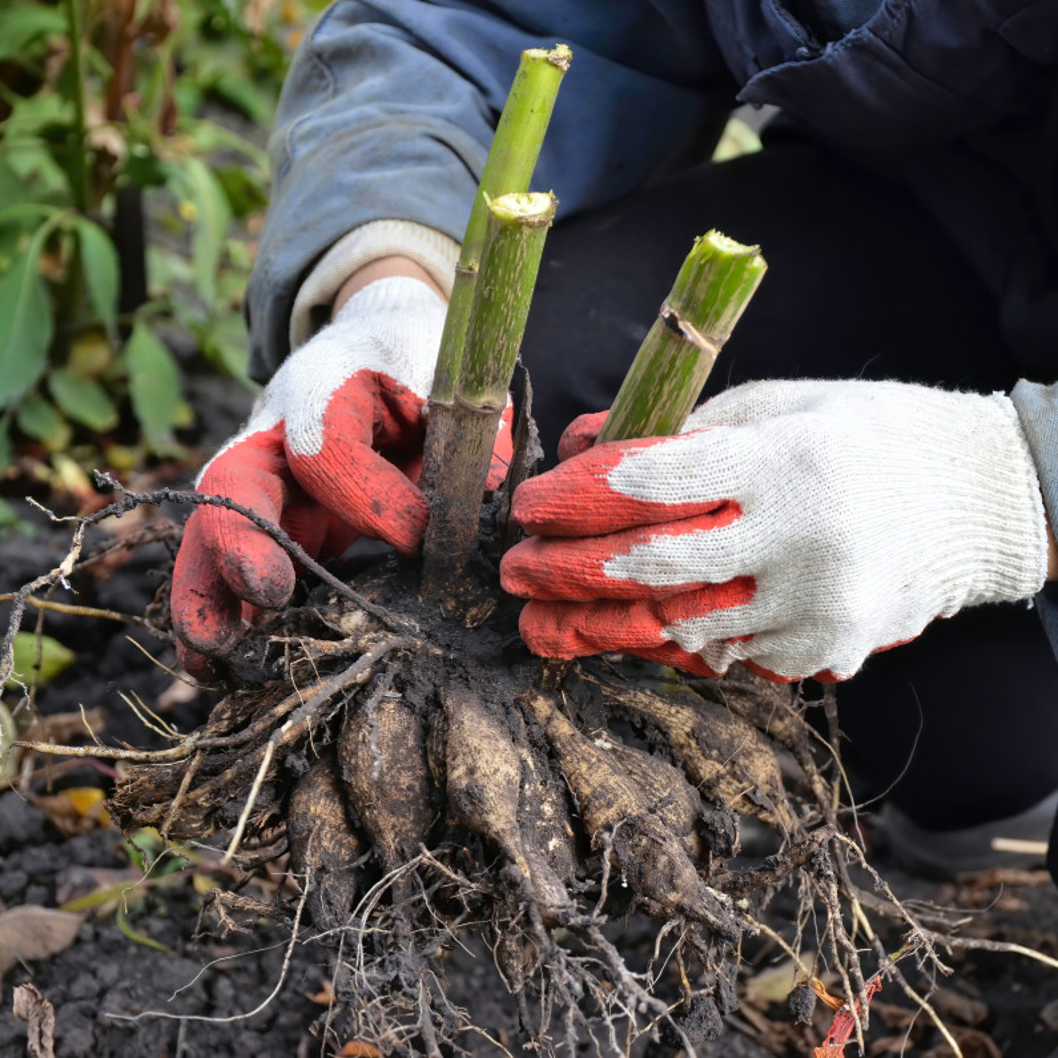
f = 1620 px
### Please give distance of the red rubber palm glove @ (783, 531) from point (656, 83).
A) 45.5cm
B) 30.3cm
B

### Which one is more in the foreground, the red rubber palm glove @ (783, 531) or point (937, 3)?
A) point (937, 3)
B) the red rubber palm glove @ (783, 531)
B

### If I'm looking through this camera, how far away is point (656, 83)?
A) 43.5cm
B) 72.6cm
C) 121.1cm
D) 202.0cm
B

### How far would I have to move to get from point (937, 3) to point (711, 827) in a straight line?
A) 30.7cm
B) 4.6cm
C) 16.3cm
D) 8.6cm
A

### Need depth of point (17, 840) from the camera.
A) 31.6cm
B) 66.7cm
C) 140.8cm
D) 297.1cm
B

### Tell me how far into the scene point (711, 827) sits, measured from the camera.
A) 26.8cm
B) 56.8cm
B

